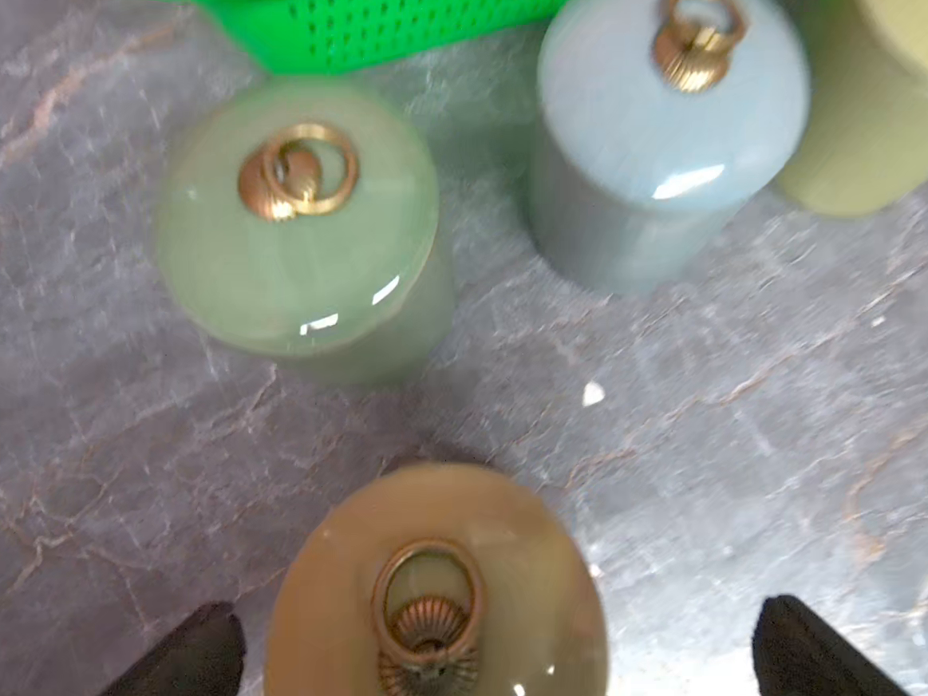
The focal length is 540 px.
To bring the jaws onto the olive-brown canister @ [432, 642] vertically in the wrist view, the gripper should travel 1.8cm down.
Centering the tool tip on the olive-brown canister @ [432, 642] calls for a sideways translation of 1.3cm left.
